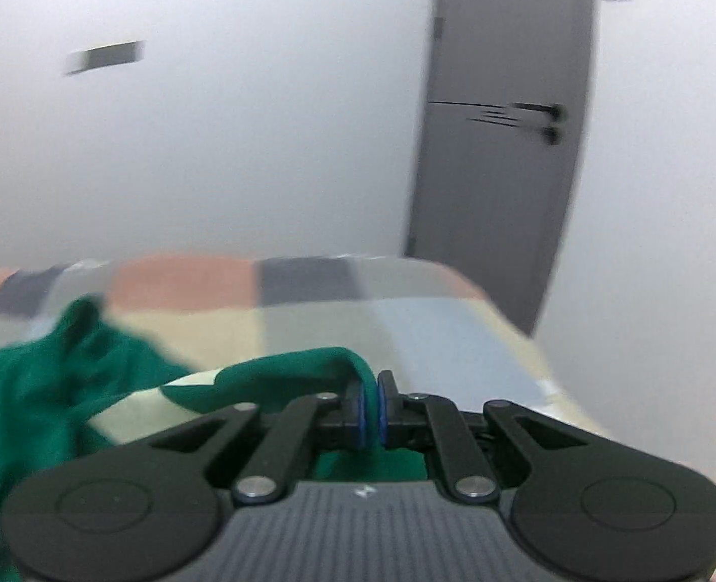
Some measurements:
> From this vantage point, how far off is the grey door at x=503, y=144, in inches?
46.5 in
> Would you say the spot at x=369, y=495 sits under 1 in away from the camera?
nope
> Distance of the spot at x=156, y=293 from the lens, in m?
0.524 m
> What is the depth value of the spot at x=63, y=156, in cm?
115.8 cm
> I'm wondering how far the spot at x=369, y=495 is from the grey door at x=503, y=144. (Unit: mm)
1353 mm
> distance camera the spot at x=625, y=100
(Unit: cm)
73.6 cm
